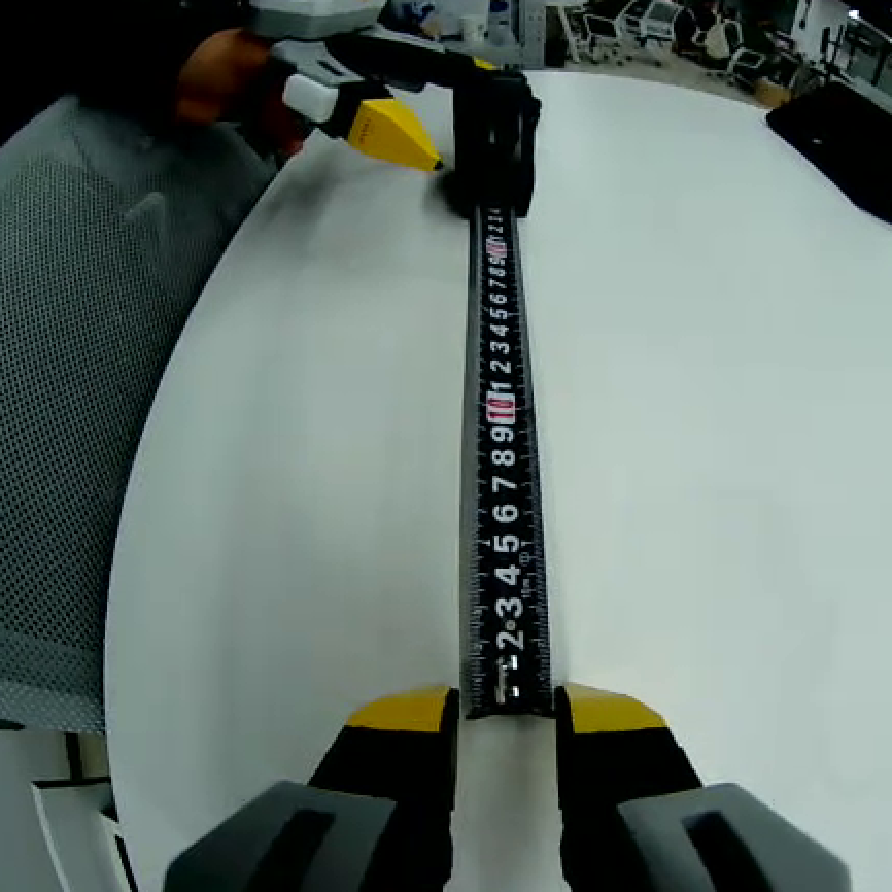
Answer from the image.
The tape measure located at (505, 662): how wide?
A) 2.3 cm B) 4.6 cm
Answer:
A
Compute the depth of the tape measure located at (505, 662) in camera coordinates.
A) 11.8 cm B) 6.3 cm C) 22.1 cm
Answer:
A
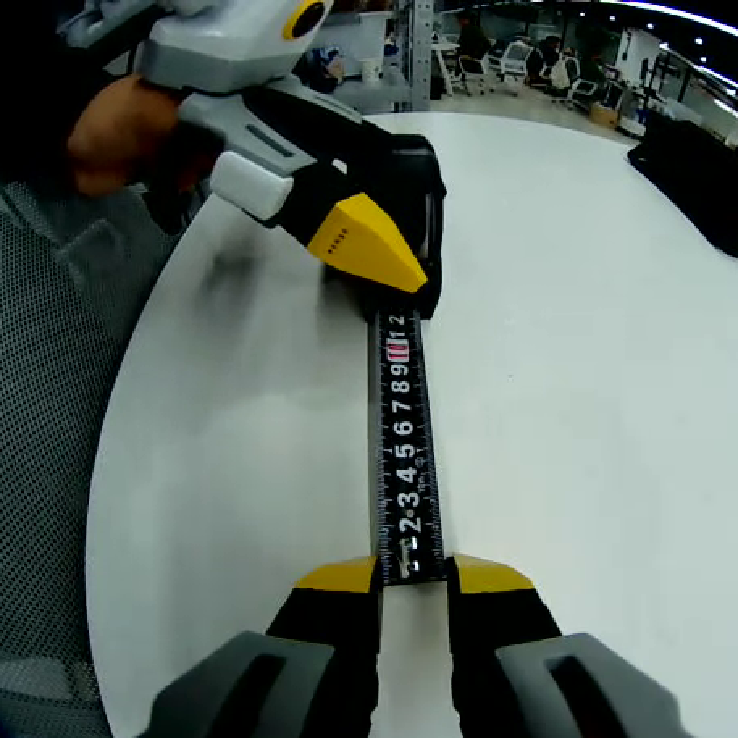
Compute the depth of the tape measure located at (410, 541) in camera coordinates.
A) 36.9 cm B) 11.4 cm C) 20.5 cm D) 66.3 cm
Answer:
B
